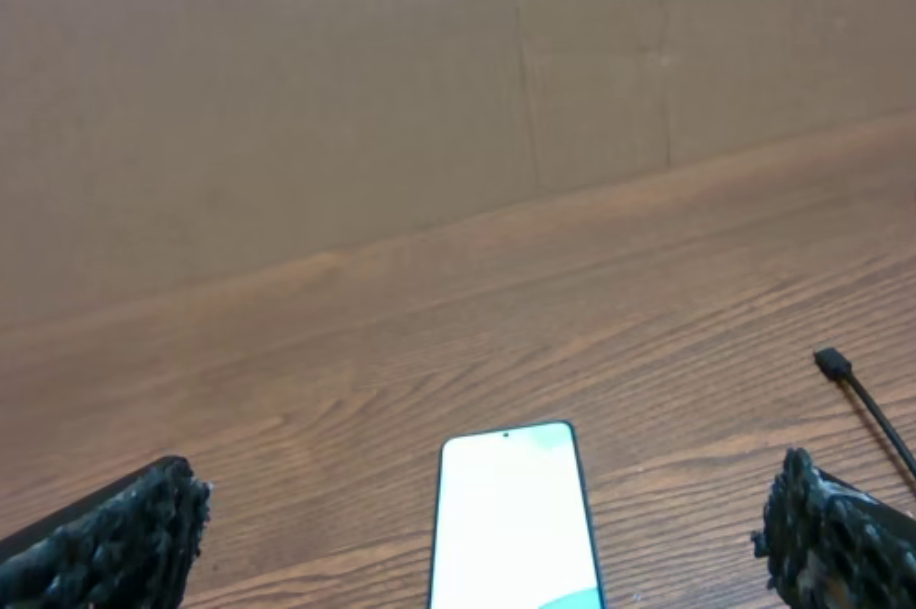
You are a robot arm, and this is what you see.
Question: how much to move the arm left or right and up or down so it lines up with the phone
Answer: 0.9 cm right, 15.4 cm down

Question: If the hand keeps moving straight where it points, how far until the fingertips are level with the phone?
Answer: 12.4 cm

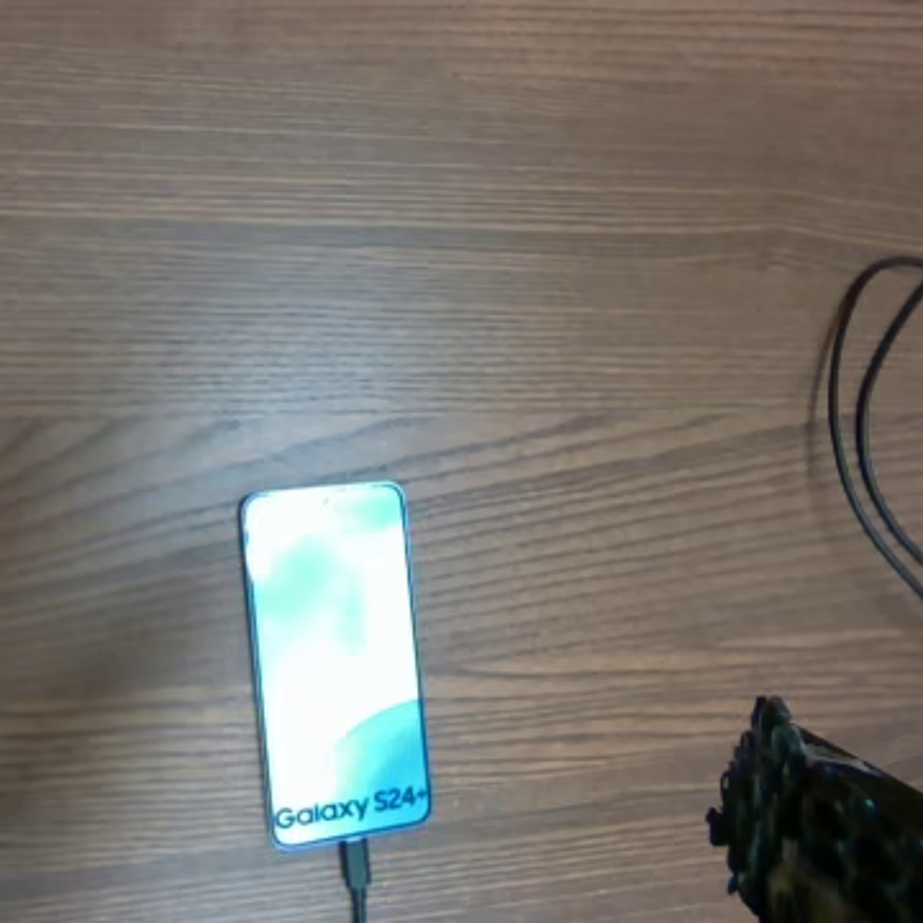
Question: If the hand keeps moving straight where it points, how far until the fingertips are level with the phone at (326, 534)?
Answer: 25.4 cm

